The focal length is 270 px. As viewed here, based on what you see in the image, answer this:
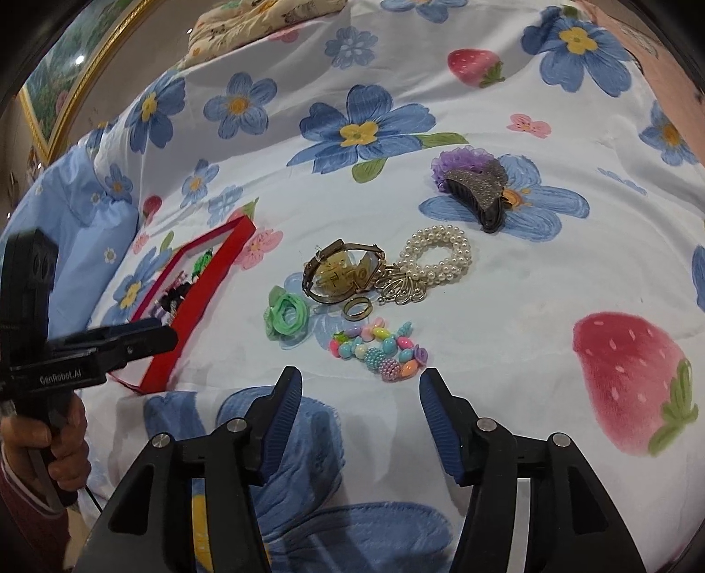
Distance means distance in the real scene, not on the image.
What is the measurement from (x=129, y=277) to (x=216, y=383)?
1.927ft

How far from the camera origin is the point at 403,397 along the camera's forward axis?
0.147 meters

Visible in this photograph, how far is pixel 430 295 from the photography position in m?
0.195

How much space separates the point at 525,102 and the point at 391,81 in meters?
0.267

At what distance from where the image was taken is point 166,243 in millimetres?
528

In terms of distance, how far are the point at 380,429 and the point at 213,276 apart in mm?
282

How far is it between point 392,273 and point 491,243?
8.7 centimetres

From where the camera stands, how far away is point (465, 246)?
20.1 centimetres

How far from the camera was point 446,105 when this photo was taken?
39.4cm

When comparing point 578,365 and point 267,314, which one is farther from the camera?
point 267,314

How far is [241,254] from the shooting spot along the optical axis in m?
0.348

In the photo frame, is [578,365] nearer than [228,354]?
Yes

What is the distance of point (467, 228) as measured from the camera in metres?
0.219

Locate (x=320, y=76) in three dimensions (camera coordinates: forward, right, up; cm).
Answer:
(41.7, -7.9, 46.9)

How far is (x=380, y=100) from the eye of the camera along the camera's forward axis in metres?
0.434

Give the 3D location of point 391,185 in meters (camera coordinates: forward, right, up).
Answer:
(0.315, 0.042, 0.146)

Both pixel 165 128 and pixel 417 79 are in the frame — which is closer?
pixel 417 79

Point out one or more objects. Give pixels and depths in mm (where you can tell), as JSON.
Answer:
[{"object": "green fabric flower", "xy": [287, 314], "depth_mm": 231}, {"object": "gold watch", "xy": [343, 275], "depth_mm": 230}, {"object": "curly gold ornament", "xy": [401, 286], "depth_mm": 209}, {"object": "small gold ring", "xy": [357, 308]}, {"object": "white bedspread", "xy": [507, 308], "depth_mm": 163}, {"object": "pearl bracelet", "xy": [436, 255]}]
